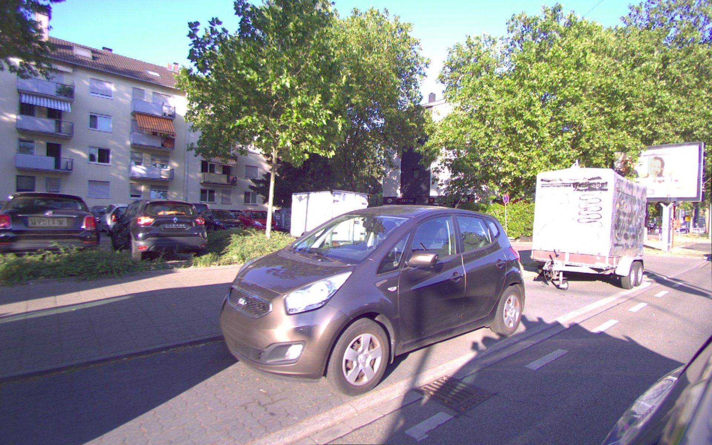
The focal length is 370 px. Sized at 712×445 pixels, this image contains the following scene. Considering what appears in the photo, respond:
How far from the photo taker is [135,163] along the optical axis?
33423 mm

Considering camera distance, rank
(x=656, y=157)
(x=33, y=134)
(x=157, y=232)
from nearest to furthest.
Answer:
(x=157, y=232) → (x=656, y=157) → (x=33, y=134)

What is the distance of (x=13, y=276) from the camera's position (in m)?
5.98

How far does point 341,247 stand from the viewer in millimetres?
3784

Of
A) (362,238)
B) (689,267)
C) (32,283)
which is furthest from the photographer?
(689,267)

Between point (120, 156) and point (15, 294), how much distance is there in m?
31.9

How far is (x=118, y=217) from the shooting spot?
33.3ft

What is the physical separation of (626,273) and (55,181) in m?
37.0

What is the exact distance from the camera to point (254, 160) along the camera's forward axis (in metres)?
40.8

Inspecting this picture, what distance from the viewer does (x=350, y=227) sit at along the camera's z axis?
391 cm

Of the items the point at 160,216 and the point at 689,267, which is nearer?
the point at 160,216

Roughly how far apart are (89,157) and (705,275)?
43.5 m

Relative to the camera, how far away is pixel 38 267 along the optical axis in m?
6.24

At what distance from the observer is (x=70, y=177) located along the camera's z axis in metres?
30.2

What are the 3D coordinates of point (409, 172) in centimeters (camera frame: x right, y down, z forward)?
(607, -453, 3828)

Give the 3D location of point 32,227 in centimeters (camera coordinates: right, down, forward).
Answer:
(-614, 17, 708)

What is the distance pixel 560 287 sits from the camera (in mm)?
8015

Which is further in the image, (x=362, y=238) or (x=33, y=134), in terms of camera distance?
(x=33, y=134)

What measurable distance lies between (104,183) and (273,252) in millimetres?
34603

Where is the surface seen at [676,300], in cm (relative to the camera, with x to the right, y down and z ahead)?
(628, 153, 712)

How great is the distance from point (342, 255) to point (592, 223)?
7.02 metres

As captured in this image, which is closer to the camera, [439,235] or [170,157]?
[439,235]

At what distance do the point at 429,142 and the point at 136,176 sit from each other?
994 inches
